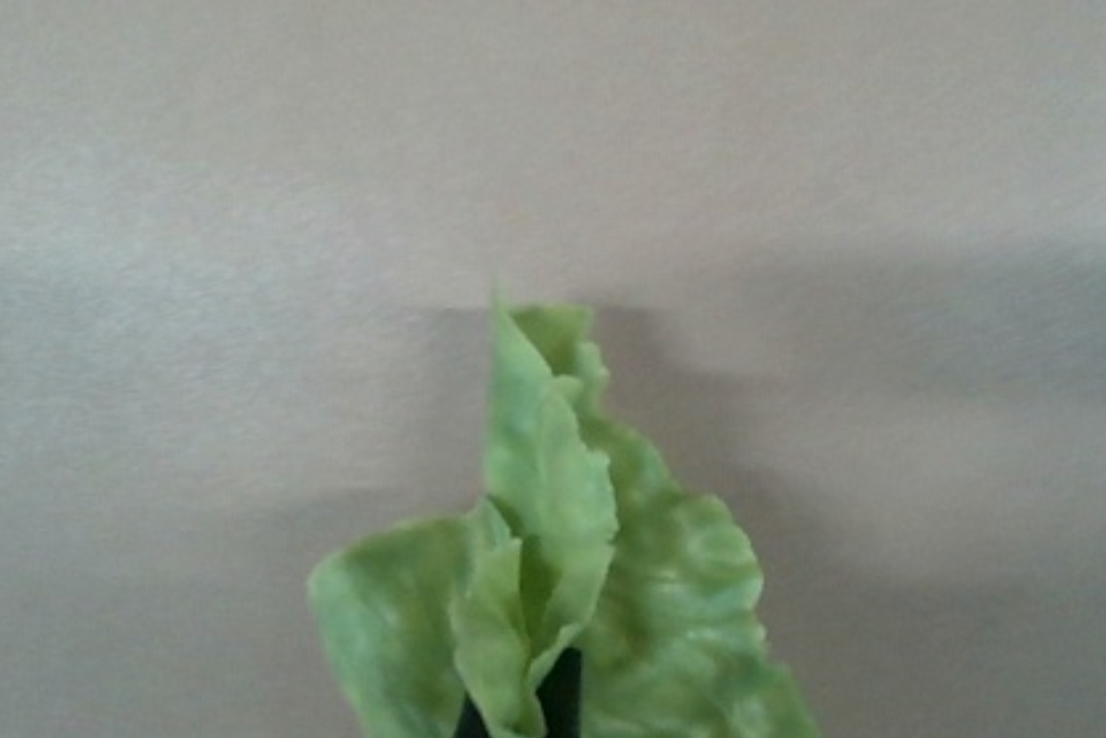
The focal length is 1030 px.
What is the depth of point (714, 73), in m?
0.204
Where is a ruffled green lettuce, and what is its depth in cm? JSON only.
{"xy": [587, 550], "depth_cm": 15.5}
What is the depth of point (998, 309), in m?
0.203
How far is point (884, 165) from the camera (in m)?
0.203
